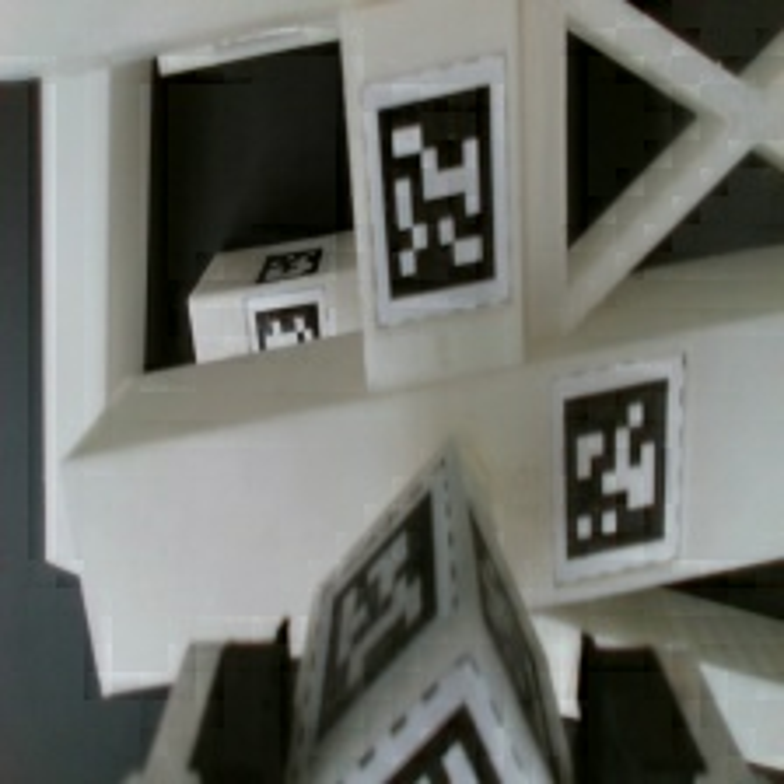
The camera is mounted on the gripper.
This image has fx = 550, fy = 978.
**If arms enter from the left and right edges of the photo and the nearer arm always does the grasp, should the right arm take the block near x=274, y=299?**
no

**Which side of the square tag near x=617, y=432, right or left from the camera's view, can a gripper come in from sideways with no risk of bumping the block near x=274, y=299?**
right

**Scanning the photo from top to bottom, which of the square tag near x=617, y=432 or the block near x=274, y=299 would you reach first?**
the block

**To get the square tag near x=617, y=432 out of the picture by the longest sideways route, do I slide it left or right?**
left

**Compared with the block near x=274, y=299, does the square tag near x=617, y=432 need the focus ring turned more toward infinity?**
no

